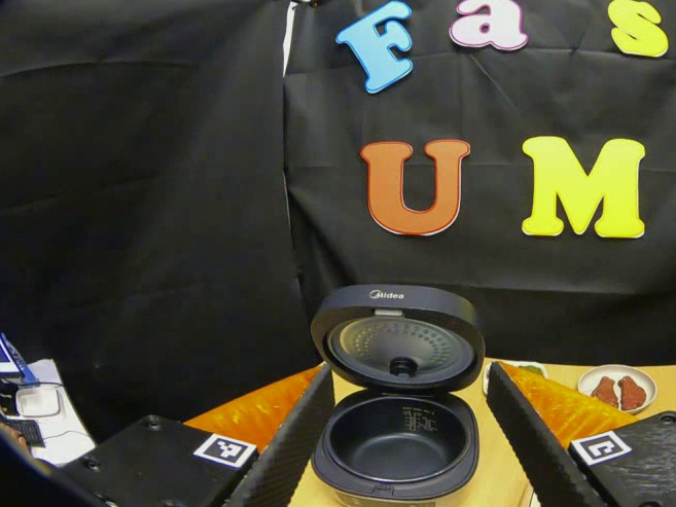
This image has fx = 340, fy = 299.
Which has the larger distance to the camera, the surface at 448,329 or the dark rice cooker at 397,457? the dark rice cooker at 397,457
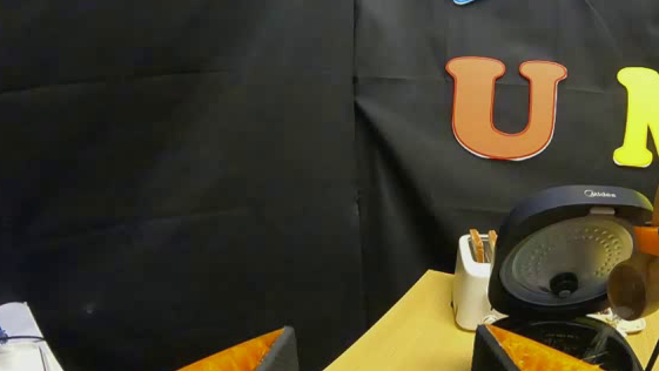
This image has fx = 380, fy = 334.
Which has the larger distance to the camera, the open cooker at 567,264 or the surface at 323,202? the surface at 323,202
